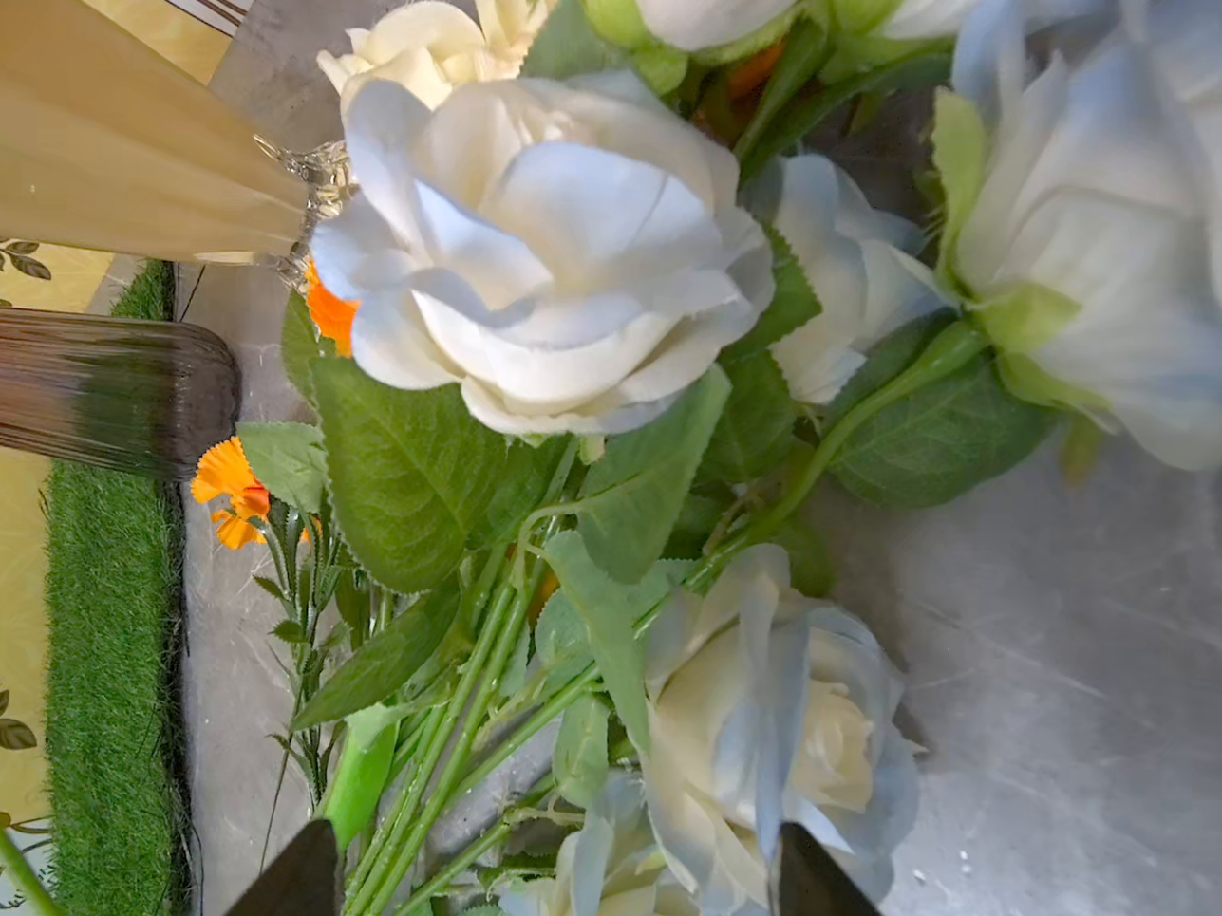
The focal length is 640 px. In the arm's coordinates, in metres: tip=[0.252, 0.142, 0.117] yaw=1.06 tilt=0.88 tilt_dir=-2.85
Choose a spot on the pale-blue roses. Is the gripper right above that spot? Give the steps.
Pale-blue roses: pixel (766, 706)
Where the gripper would land: (719, 767)
Offset right in the image ~ 0.008 m
Offset up in the image ~ 0.012 m
Image right, in the arm's axes = (cos(yaw), sin(yaw)) = (cos(1.06), sin(1.06)) = (0.489, 0.872)
Image up, in the arm's axes = (-sin(yaw), cos(yaw)) = (-0.872, 0.489)
Move = offset right * image right + offset up * image up = 0.008 * (0.489, 0.872) + 0.012 * (-0.872, 0.489) = (-0.007, 0.013) m
Goal = tip + move = (0.252, 0.142) + (-0.007, 0.013) = (0.245, 0.155) m
Distance to move = sqrt((-0.007)**2 + 0.013**2) = 0.015 m
Lined up (within 0.02 m)? 0.015 < 0.02, so yes
